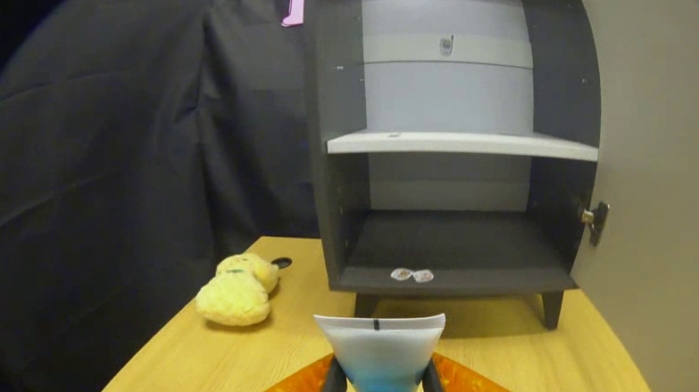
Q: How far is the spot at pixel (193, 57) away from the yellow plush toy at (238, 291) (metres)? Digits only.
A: 0.935
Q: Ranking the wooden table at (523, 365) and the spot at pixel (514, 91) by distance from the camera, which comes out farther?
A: spot at pixel (514, 91)
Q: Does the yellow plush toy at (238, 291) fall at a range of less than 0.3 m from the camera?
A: No
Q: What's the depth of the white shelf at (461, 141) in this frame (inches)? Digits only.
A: 12.2
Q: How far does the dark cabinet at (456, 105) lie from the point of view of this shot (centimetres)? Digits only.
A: 53.2
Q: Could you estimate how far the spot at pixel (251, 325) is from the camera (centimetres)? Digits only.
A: 44.8
